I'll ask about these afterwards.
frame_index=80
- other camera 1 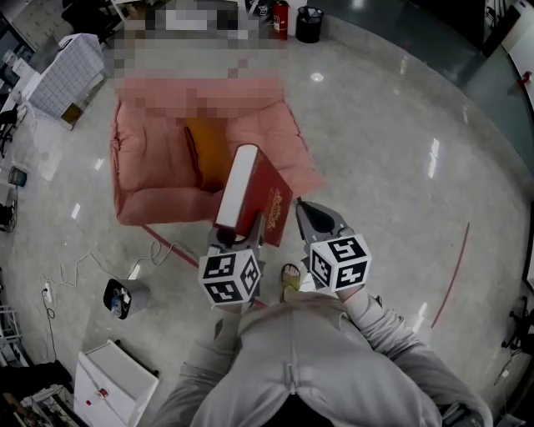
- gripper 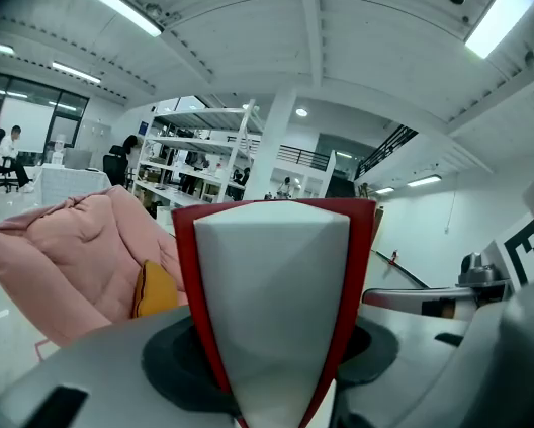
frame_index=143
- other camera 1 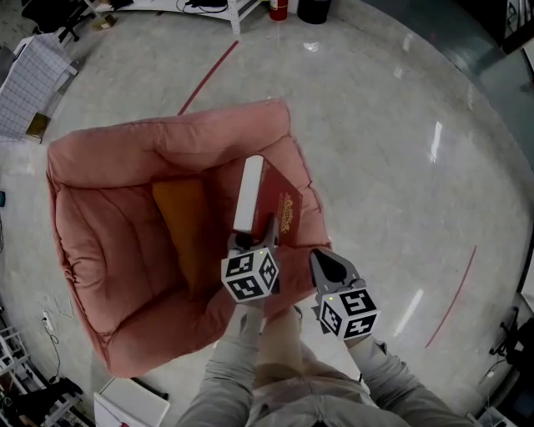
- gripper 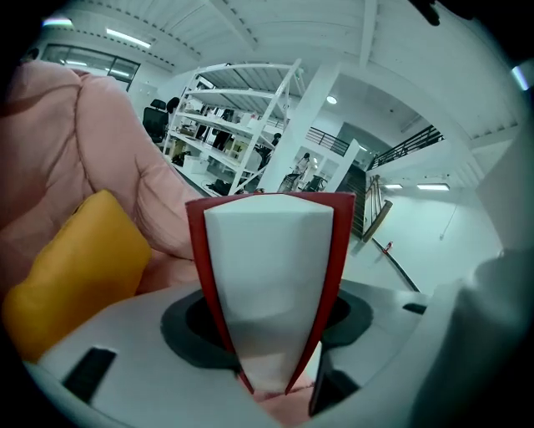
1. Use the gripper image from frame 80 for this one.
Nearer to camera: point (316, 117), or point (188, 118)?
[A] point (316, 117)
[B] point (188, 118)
[B] point (188, 118)
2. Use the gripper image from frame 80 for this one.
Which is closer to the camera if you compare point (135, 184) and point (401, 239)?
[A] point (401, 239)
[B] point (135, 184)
[B] point (135, 184)
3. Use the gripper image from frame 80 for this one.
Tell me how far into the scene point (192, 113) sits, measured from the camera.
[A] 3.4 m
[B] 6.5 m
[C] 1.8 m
[C] 1.8 m
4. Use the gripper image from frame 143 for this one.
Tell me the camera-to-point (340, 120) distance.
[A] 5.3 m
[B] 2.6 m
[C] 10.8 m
[A] 5.3 m
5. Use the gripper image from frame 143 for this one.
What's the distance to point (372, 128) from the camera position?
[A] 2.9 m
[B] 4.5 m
[B] 4.5 m
